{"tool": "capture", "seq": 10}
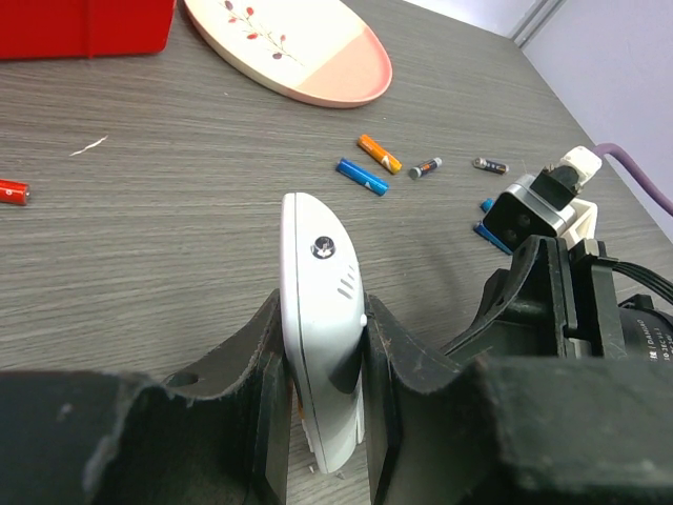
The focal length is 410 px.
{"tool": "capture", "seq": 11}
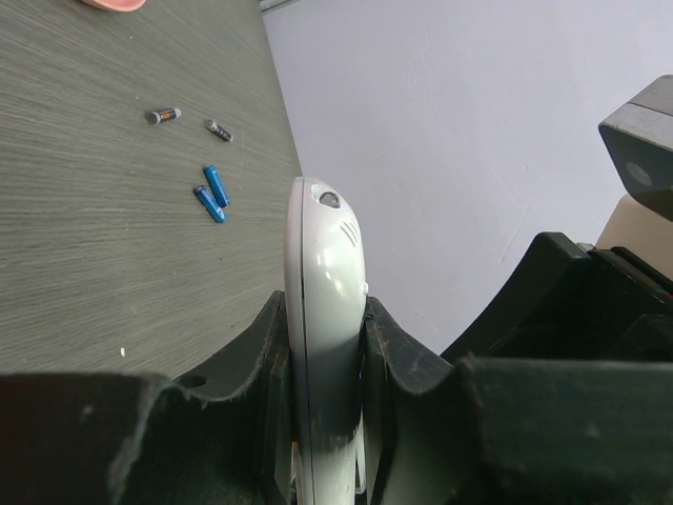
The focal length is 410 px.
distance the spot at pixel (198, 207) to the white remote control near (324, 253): 12.3 in
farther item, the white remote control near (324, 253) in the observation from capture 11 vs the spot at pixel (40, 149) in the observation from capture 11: the spot at pixel (40, 149) in the observation from capture 11
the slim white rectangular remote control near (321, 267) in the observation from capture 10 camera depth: 3.6 in
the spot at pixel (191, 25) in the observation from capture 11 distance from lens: 17.9 in
